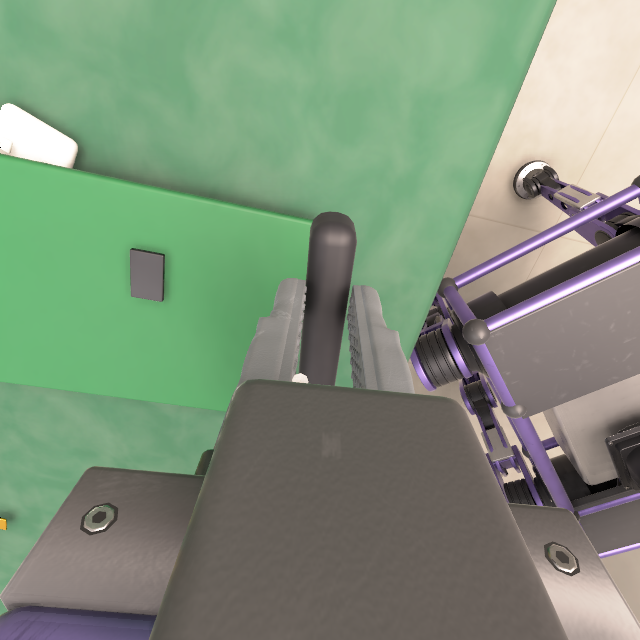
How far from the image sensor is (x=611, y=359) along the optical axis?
1.624ft

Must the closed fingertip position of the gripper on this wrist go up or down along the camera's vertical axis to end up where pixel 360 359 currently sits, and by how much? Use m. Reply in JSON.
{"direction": "down", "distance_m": 0.022}

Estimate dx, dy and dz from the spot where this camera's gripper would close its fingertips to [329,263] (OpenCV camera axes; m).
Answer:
(0.001, -0.014, -0.013)

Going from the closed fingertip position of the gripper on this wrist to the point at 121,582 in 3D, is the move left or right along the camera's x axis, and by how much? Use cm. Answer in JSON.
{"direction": "left", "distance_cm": 2.8}

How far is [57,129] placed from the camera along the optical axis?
23.4cm

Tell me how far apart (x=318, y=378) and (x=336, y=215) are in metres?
0.080

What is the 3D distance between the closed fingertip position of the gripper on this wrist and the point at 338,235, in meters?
0.031

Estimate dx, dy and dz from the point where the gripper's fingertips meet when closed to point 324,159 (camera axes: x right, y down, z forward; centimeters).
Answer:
(0.0, -9.2, 7.0)

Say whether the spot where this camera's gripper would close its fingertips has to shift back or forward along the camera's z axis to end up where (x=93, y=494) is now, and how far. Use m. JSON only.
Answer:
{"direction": "back", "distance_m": 0.112}

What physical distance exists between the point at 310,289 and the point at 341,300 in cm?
1.5

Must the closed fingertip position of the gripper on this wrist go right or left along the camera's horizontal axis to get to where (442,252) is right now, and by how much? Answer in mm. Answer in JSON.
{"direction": "right", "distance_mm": 83}

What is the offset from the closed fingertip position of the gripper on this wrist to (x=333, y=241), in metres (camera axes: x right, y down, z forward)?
(0.002, -0.022, -0.018)

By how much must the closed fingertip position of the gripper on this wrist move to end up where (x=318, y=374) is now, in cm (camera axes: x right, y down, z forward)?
(-0.4, 3.7, 2.0)

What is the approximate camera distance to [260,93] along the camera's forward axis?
0.222 meters

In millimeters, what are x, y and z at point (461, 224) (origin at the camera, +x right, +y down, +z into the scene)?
(98, -66, 260)

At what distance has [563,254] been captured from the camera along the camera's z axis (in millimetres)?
1064

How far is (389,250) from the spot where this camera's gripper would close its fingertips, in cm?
11.5

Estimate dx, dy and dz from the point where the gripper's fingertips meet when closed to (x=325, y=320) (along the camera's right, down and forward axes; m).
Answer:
(-0.001, 0.010, 0.002)

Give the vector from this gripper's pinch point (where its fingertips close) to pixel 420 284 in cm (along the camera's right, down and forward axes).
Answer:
(7.1, -1.7, 11.0)

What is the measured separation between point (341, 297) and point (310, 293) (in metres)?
0.014
